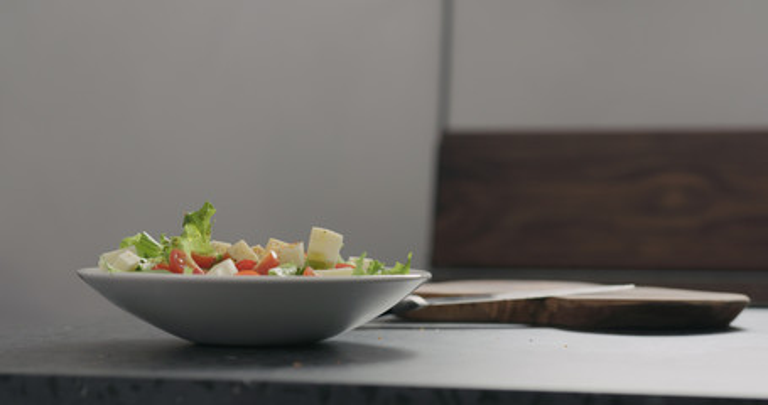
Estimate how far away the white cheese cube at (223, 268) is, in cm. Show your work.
Edges: (205, 274), (233, 261)
Physical size ≈ 2.1 cm
Size in pixels = √((233 − 205)² + (274 − 261)²) = 31 px
Focal length ≈ 1710 px
Distance from the camera = focal length × physical size ÷ size in pixels = 1710 × 2.1 ÷ 31 = 115.8 cm
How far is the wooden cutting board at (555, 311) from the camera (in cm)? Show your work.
Edges: (415, 293), (742, 311)
Physical size ≈ 26.4 cm
Size in pixels = √((742 − 415)² + (311 − 293)²) = 327 px
Distance from the camera = focal length × physical size ÷ size in pixels = 1710 × 26.4 ÷ 327 = 138.1 cm
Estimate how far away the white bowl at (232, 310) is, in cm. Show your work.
Edges: (77, 275), (429, 277)
Physical size ≈ 23.2 cm
Size in pixels = √((429 − 77)² + (277 − 275)²) = 352 px
Distance from the camera = focal length × physical size ÷ size in pixels = 1710 × 23.2 ÷ 352 = 112.7 cm
